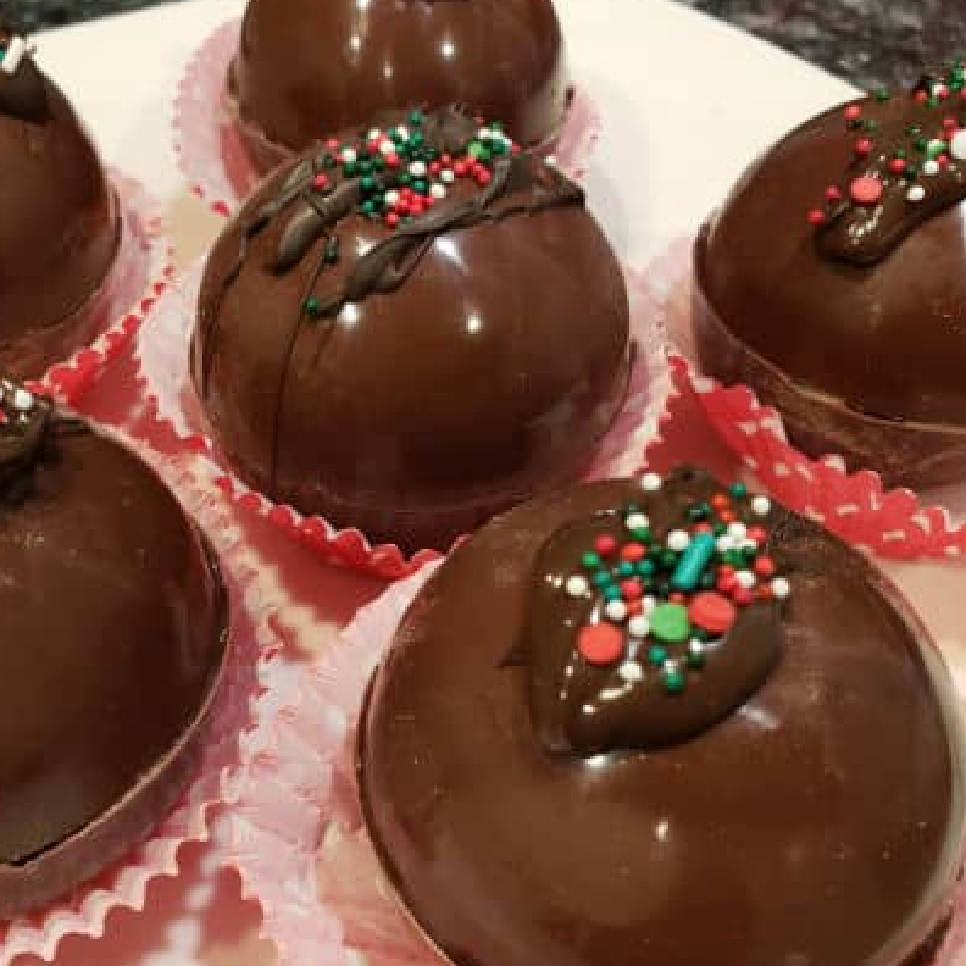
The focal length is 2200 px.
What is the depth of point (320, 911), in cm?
24.7
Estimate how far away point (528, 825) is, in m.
0.221
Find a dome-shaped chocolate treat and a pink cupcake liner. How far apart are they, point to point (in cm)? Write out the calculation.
Dome-shaped chocolate treat: pixel (669, 776), depth ≈ 21.7 cm
Pink cupcake liner: pixel (315, 530), depth ≈ 28.4 cm
Gap across the image ≈ 4.4 cm
Depth gap = 28.4 − 21.7 = 6.7 cm
Total distance = √(gap across the image² + depth gap²) = √(4.4² + 6.7²) = 8.0 cm
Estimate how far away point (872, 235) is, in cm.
27.8
